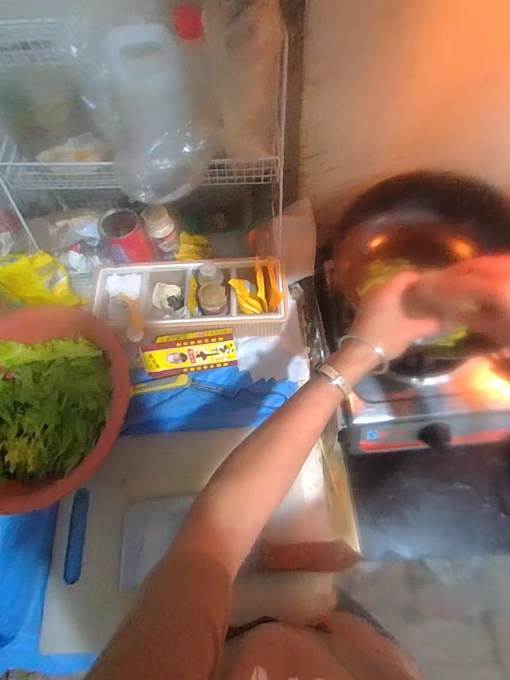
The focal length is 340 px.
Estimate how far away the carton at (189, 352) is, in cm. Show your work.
Endpoints: (141, 359), (236, 347)
Physical size ≈ 15.4 cm
Size in the image = √((236 - 141)² + (359 - 347)²) = 96 px
Distance from the camera = focal length · physical size / size in the image = 340 · 15.4 / 96 = 54.5 cm
